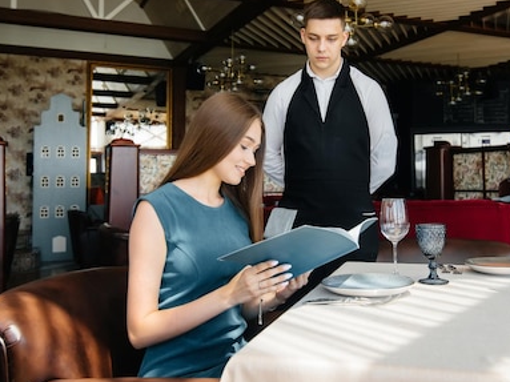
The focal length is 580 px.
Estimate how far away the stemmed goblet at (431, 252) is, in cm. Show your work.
Opposite edges: (430, 222), (432, 285)
Physical span parallel to the image plane ~ 16.5 cm
Apparent span = sqrt((432 - 430)**2 + (285 - 222)**2) = 63 px
Distance = focal length * physical span / apparent span = 580 * 16.5 / 63 = 151.9 cm
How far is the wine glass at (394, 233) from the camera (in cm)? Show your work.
Opposite edges: (383, 198), (397, 272)
Physical span parallel to the image plane ~ 20.3 cm
Apparent span = sqrt((397 - 383)**2 + (272 - 198)**2) = 75 px
Distance = focal length * physical span / apparent span = 580 * 20.3 / 75 = 157.0 cm
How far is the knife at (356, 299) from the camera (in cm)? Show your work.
Opposite edges: (304, 302), (404, 296)
Physical span parallel to the image plane ~ 21.4 cm
Apparent span = sqrt((404 - 304)**2 + (302 - 296)**2) = 100 px
Distance = focal length * physical span / apparent span = 580 * 21.4 / 100 = 124.1 cm
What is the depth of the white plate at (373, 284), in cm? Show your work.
Opposite edges: (321, 284), (413, 284)
Physical span parallel to the image plane ~ 21.7 cm
Apparent span = 413 - 321 = 92 px
Distance = focal length * physical span / apparent span = 580 * 21.7 / 92 = 136.8 cm
